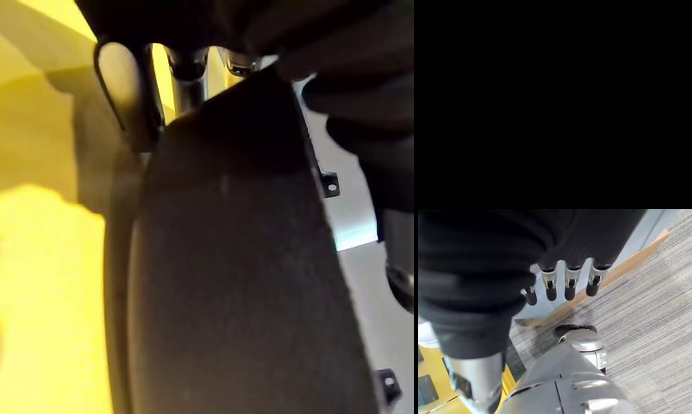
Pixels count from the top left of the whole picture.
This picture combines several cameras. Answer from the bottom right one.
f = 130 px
What depth would a depth sensor at the camera report for the point at column 498, row 254?
~5.4 cm.
Estimate the distance between the camera and the point at column 647, row 379.
~52.3 cm.
How far off is the point at column 548, row 287 from whoever took this picture?
~18.8 cm.
From this vantage point, how far off is the point at column 613, row 269?
~42.0 cm.
Let me know how far beyond the point at column 609, row 228 the point at column 621, row 249 sits along the viewing direction.
~2.6 cm.
How far is the point at column 477, row 376 from me, looking through this camera?
~6.7 cm.
Estimate the true distance between the point at column 548, row 287 and the point at column 621, row 249.
~10.5 cm.
